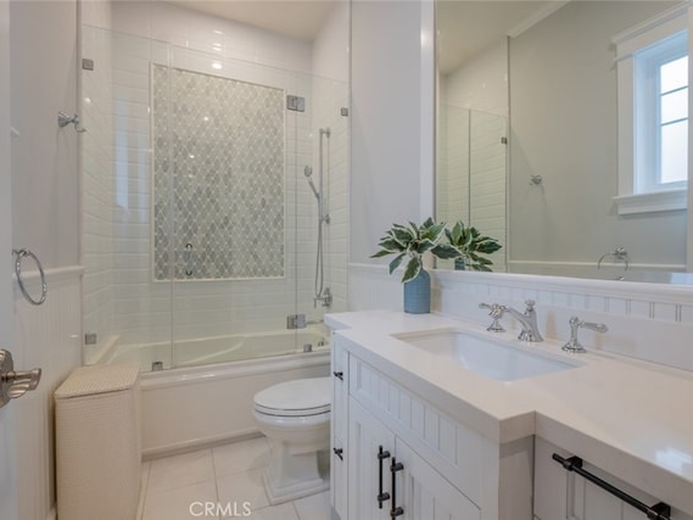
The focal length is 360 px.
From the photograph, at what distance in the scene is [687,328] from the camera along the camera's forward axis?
0.80 m

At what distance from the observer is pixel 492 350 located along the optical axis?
1.15m

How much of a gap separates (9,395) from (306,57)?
3.25 meters

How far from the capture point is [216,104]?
2.69 meters

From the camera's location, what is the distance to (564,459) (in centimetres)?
57

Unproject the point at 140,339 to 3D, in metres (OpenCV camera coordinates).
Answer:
(-1.30, 0.50, 2.28)

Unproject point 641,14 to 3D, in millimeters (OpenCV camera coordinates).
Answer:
(804, -670, 956)

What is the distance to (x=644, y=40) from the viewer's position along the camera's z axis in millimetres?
951

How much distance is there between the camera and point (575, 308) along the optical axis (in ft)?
3.39

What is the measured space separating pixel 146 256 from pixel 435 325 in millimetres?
2055

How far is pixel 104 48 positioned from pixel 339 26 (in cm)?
156

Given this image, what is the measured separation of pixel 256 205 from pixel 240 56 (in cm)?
124

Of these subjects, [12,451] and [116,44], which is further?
[116,44]

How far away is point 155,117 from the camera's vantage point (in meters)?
2.48

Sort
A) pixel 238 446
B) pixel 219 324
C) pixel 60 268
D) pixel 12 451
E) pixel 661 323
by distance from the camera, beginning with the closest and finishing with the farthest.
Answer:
pixel 12 451 → pixel 661 323 → pixel 60 268 → pixel 238 446 → pixel 219 324

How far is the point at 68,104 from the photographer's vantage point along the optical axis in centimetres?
170

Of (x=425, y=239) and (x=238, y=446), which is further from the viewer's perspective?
(x=238, y=446)

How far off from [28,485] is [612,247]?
6.56ft

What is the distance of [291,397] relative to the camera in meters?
1.65

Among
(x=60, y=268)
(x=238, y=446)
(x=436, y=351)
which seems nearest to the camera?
(x=436, y=351)

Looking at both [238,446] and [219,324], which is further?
[219,324]

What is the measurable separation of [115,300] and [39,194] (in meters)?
1.18

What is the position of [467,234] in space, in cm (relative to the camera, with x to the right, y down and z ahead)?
(51, -11, 150)
